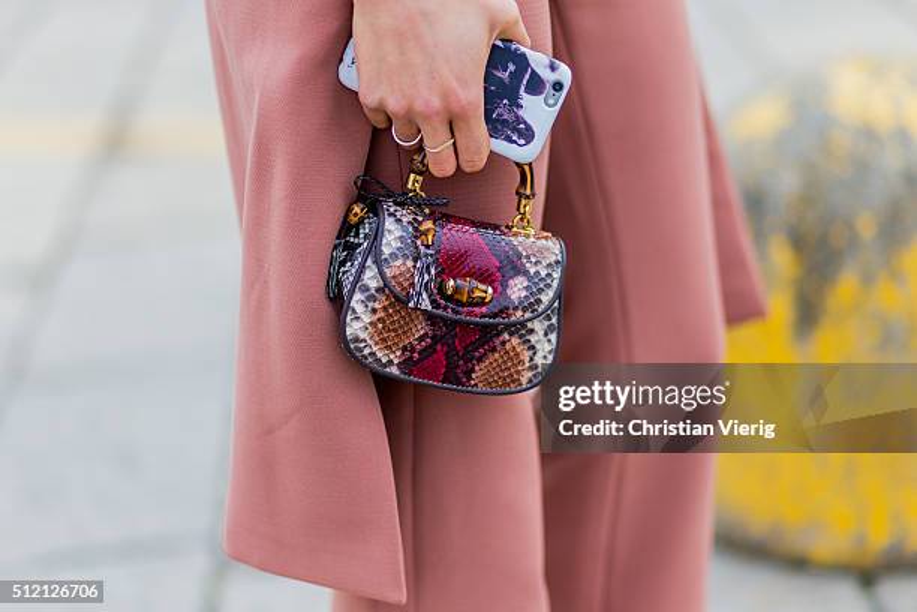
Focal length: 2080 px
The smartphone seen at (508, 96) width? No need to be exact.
Just about 7 cm.
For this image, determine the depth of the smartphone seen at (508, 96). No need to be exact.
The depth is 127 cm.
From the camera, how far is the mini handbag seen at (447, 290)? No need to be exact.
Around 128 cm.
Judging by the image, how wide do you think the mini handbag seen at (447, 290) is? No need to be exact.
I'd estimate 15 cm.
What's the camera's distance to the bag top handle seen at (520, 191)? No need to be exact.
The camera is 131 cm from the bag top handle seen at (520, 191).
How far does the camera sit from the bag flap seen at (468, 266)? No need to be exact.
Approximately 128 cm.
